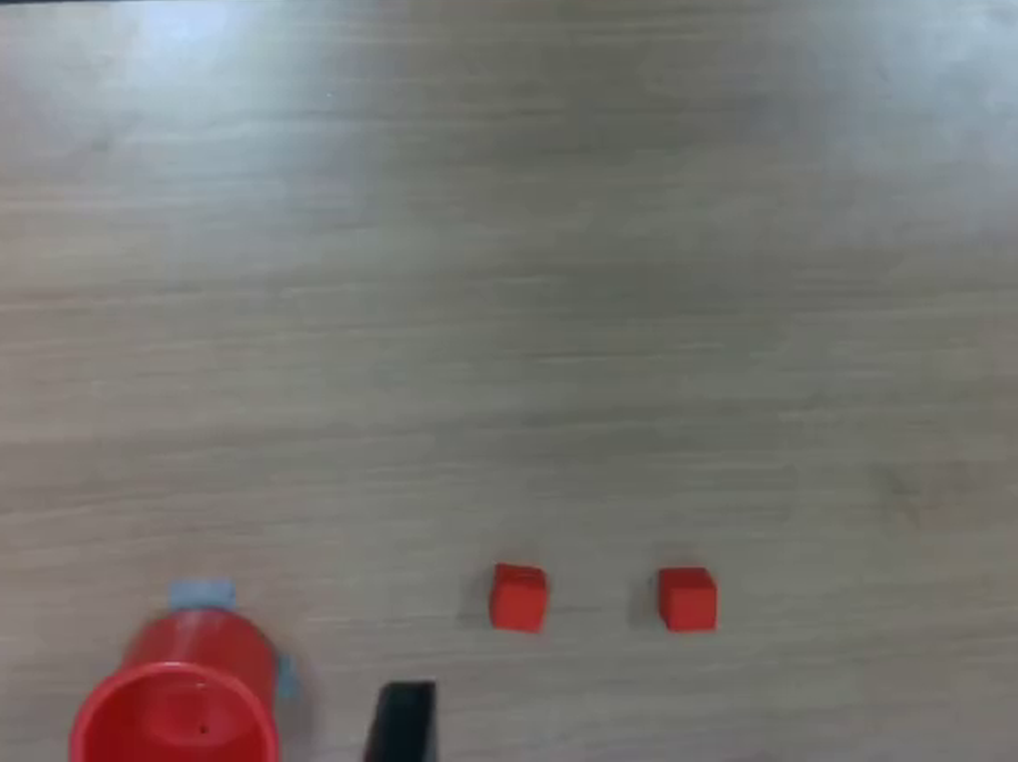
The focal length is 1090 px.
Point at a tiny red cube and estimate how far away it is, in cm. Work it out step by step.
Location: (518, 596)
Edge pixels: (515, 631), (523, 567)
Size in the image = √((523 - 515)² + (631 - 567)²) = 64 px
Actual size ≈ 3.3 cm
Depth = focal length × actual size / size in the image = 1090 × 3.3 / 64 = 56.2 cm
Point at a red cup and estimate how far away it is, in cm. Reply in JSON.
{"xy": [190, 695], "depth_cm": 57.8}
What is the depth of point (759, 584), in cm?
61.2
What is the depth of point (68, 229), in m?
0.528
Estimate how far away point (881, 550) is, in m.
0.616
